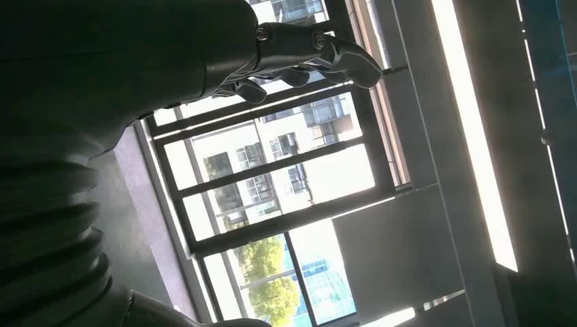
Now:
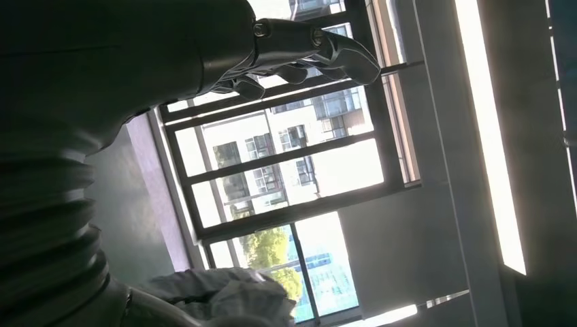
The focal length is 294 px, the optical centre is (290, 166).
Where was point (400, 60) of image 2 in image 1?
[385, 66]
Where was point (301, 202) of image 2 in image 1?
[295, 210]
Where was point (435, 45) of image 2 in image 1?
[418, 51]
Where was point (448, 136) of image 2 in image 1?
[436, 138]
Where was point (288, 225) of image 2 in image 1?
[282, 234]
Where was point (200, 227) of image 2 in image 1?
[193, 241]
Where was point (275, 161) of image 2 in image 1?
[267, 170]
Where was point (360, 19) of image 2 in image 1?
[344, 27]
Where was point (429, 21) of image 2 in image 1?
[411, 27]
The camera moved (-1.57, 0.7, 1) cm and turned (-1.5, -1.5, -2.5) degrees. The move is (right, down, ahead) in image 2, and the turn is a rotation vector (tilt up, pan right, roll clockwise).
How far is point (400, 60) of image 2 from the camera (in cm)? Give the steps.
Match in image 1: (385, 66)
Lens distortion: small
With the camera's turn undone = (385, 66) rotated by (1.5, 1.5, 2.5) degrees = (399, 61)
Shift in x = 399 - 400 = -1 px, too small to triangulate
Depth by eye ~ 377.9 cm
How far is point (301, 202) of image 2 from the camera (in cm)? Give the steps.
Match in image 1: (295, 210)
Lens distortion: small
With the camera's turn undone = (295, 210) rotated by (1.5, 1.5, 2.5) degrees = (301, 203)
Shift in y = 203 - 202 = 1 px, too small to triangulate
Depth by eye ~ 411.4 cm
